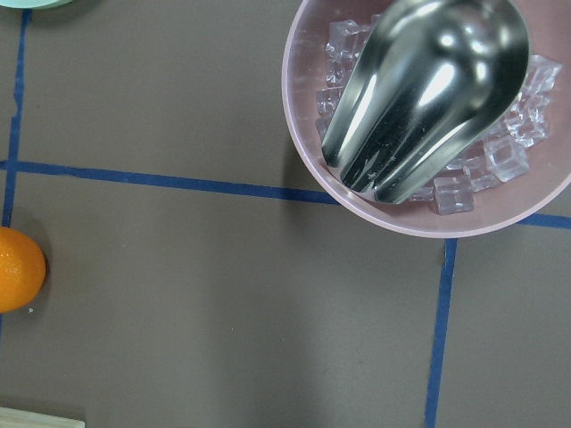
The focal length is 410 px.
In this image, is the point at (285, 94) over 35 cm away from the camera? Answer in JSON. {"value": false}
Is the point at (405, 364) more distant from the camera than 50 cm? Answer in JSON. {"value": false}
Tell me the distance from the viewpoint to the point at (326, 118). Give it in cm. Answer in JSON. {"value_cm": 32.0}
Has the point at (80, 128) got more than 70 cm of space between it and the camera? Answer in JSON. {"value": false}
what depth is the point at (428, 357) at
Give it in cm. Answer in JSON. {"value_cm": 35.4}
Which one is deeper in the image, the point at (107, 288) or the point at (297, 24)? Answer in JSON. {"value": "point at (107, 288)"}
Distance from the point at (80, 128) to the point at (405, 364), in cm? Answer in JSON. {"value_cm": 35.9}
